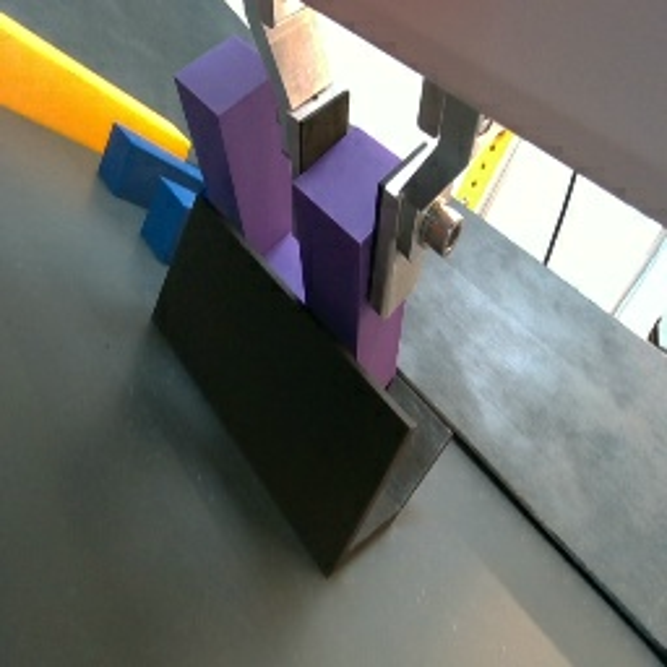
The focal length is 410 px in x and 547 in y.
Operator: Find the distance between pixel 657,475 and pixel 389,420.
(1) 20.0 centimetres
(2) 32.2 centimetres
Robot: (2) 32.2 centimetres
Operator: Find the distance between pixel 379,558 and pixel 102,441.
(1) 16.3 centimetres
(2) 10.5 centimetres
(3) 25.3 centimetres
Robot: (2) 10.5 centimetres
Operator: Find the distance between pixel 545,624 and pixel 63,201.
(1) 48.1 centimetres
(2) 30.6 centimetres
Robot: (2) 30.6 centimetres
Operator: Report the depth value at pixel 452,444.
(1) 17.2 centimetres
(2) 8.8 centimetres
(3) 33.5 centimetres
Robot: (3) 33.5 centimetres
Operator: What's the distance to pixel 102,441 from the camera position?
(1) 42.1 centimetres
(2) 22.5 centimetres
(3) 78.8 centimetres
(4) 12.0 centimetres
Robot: (4) 12.0 centimetres
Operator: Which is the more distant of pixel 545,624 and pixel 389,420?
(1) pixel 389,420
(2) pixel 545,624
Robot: (2) pixel 545,624
